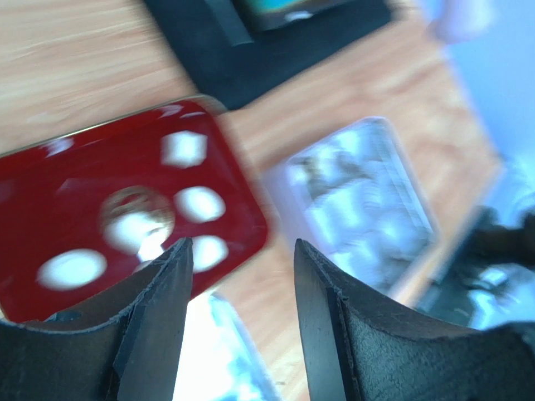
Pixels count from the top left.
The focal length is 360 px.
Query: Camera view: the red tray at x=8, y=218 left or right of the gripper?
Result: Left
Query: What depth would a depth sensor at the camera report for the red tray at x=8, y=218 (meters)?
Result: About 0.258 m
